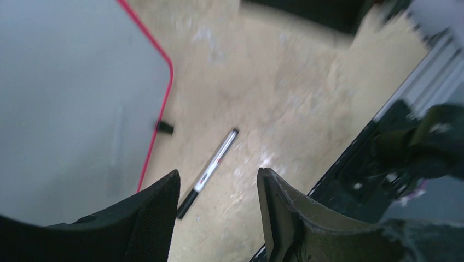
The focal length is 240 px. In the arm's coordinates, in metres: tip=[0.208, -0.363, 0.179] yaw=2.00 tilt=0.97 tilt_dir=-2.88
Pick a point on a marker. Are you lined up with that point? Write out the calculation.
Marker: at (210, 168)
Going straight down, the gripper lands at: (197, 164)
Error right in the image ≈ 0.017 m
Error up in the image ≈ -0.007 m
Image right, in the arm's axes = (cos(yaw), sin(yaw)) = (cos(2.00), sin(2.00)) = (-0.416, 0.909)
Image up, in the arm's axes = (-sin(yaw), cos(yaw)) = (-0.909, -0.416)
Move = error right × image right + error up × image up = 0.017 × (-0.416, 0.909) + (-0.007) × (-0.909, -0.416) = (-0.001, 0.018) m
Target = tip + move = (0.208, -0.363) + (-0.001, 0.018) = (0.207, -0.345) m
Length of the move = √((-0.001)² + 0.018²) = 0.018 m
Lined up (within 0.02 m)? 0.018 < 0.02, so yes
